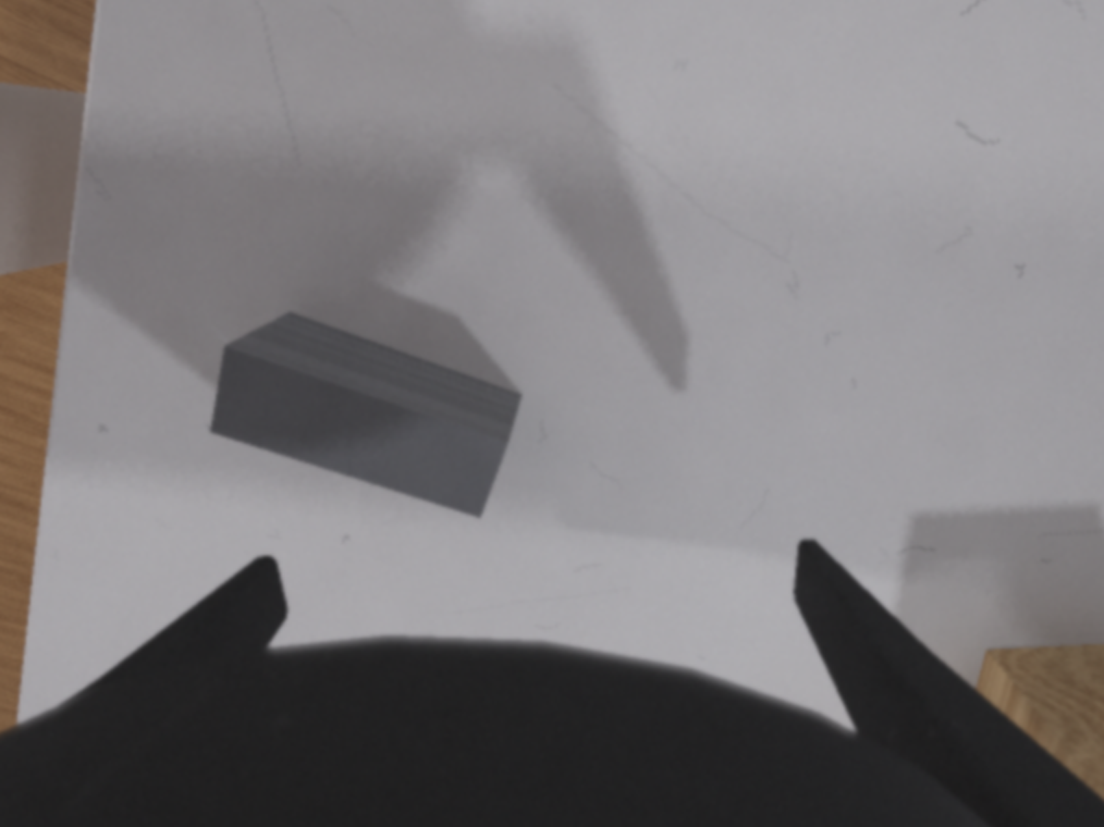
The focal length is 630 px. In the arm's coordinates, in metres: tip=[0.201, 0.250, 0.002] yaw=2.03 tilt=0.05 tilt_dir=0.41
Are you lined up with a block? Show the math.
Block: at (364, 412)
Going straight down, the gripper lands at: (552, 477)
Gap right in the image: about -0.030 m
Gap up in the image: about 0.026 m
Image right, in the arm's axes = (cos(yaw), sin(yaw)) = (cos(2.03), sin(2.03)) = (-0.443, 0.896)
Image up, in the arm's axes = (-sin(yaw), cos(yaw)) = (-0.896, -0.443)
Move = gap right * image right + gap up * image up = -0.030 * (-0.443, 0.896) + 0.026 * (-0.896, -0.443) = (-0.010, -0.038) m
Target = tip + move = (0.201, 0.250) + (-0.010, -0.038) = (0.191, 0.212) m
Distance to move = sqrt((-0.010)^2 + (-0.038)^2) = 0.039 m
Lined up (within 0.02 m)? 0.039 >= 0.02, so no
